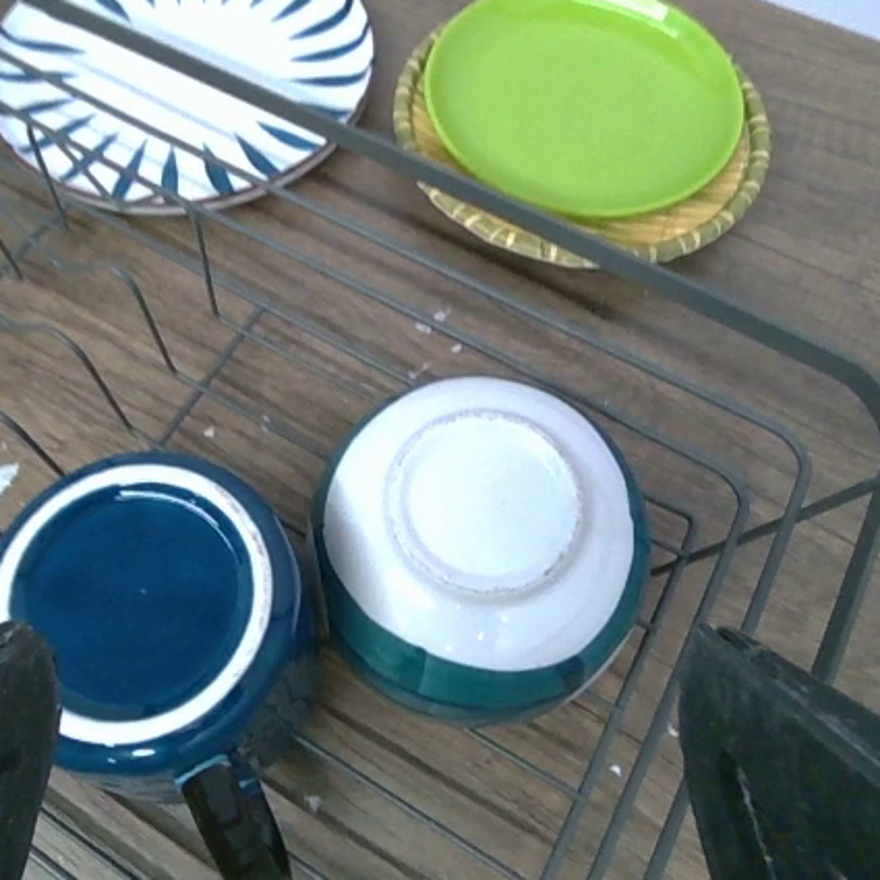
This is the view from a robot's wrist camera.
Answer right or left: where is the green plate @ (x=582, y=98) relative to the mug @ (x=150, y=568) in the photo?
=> Right
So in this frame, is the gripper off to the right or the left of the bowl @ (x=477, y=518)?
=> Left
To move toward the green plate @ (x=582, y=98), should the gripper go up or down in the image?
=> Up
